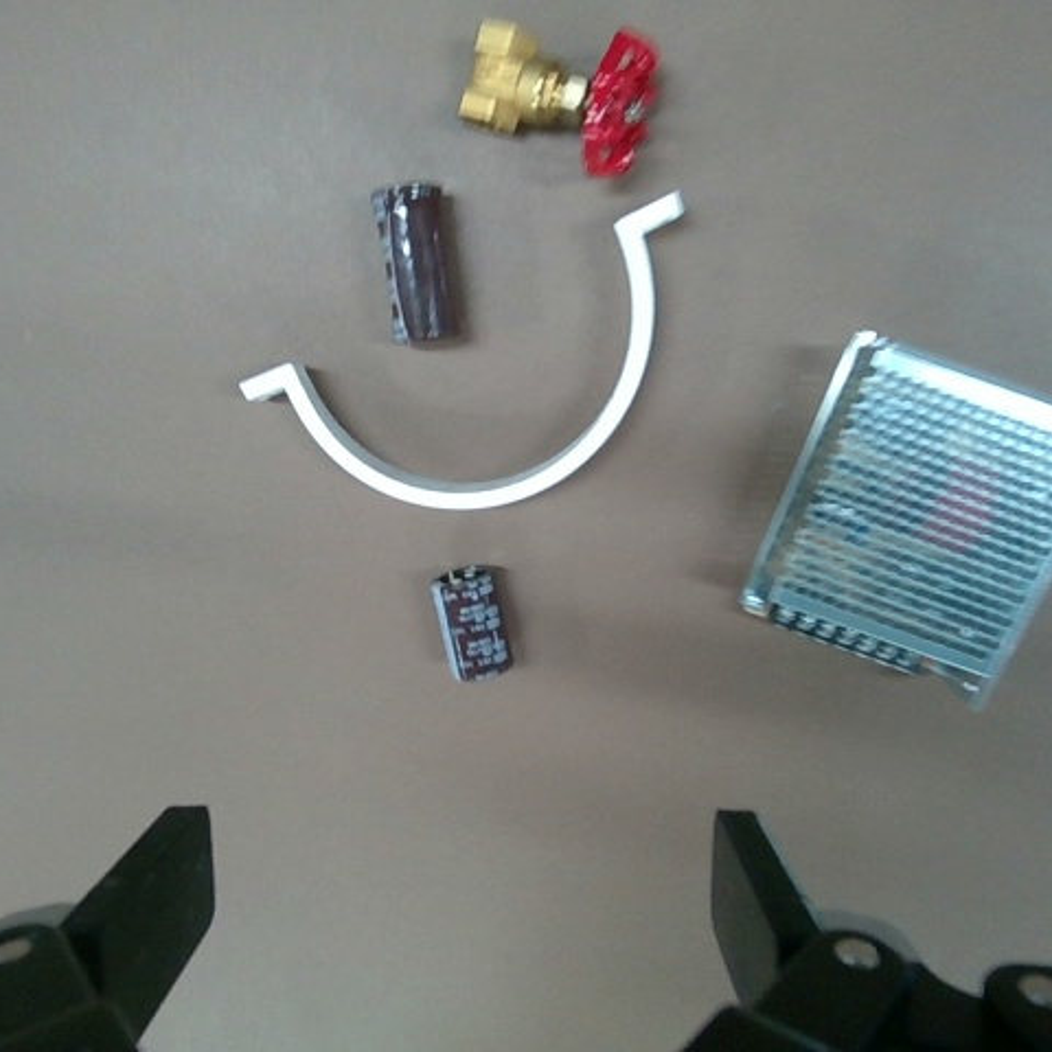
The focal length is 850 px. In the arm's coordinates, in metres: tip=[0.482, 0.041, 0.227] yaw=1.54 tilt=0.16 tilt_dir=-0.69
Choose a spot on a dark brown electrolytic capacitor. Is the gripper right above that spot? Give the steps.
Dark brown electrolytic capacitor: pixel (408, 209)
Where the gripper would land: (543, 560)
Gap right in the picture: about -0.050 m
Gap up in the picture: about 0.152 m
Picture right, in the arm's axes = (cos(yaw), sin(yaw)) = (cos(1.54), sin(1.54)) = (0.031, 1.000)
Picture up, in the arm's axes = (-sin(yaw), cos(yaw)) = (-1.000, 0.031)
Move = gap right * picture right + gap up * picture up = -0.050 * (0.031, 1.000) + 0.152 * (-1.000, 0.031) = (-0.154, -0.045) m
Target = tip + move = (0.482, 0.041) + (-0.154, -0.045) = (0.328, -0.004) m
Length of the move = sqrt((-0.154)^2 + (-0.045)^2) = 0.160 m
Lined up (within 0.02 m)? 0.160 >= 0.02, so no
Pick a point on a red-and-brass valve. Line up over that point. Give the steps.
Red-and-brass valve: pixel (516, 88)
Where the gripper would land: (543, 560)
Gap right in the picture: about -0.006 m
Gap up in the picture: about 0.194 m
Picture right, in the arm's axes = (cos(yaw), sin(yaw)) = (cos(1.54), sin(1.54)) = (0.031, 1.000)
Picture up, in the arm's axes = (-sin(yaw), cos(yaw)) = (-1.000, 0.031)
Move = gap right * picture right + gap up * picture up = -0.006 * (0.031, 1.000) + 0.194 * (-1.000, 0.031) = (-0.194, 0.000) m
Target = tip + move = (0.482, 0.041) + (-0.194, 0.000) = (0.288, 0.041) m
Length of the move = sqrt((-0.194)^2 + 0.000^2) = 0.194 m
Lined up before the move (within 0.02 m)? 0.194 >= 0.02, so no
